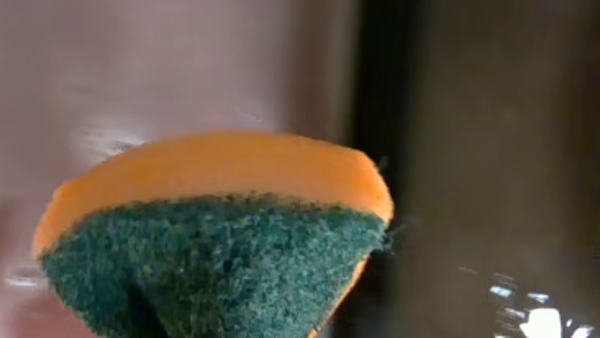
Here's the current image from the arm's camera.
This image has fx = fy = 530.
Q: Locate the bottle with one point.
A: Not in the image.
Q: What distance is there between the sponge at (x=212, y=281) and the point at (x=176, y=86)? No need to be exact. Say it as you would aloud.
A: Ten centimetres.
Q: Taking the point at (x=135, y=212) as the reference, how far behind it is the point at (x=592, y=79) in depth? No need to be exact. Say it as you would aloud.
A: Thirteen centimetres.
